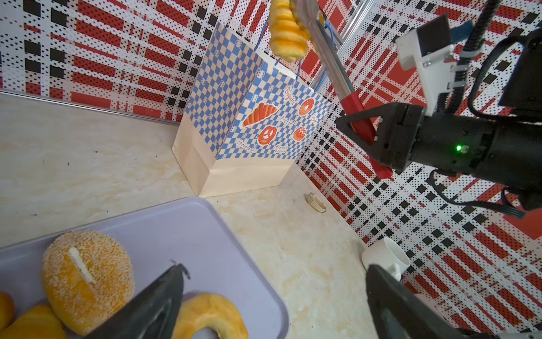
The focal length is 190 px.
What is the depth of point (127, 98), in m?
0.493
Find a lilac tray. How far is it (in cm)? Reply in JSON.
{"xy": [179, 231], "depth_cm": 31.4}
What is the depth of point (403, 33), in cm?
63.7
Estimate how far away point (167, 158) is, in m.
0.428
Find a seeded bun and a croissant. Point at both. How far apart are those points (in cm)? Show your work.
Seeded bun: pixel (87, 272), depth ≈ 18.1 cm
Croissant: pixel (264, 111), depth ≈ 34.2 cm
Gap in the image plane ≈ 24.7 cm
Depth gap = 34.2 - 18.1 = 16.1 cm
Distance = sqrt(gap in the image plane^2 + depth gap^2) = sqrt(24.7^2 + 16.1^2) = 29.5 cm
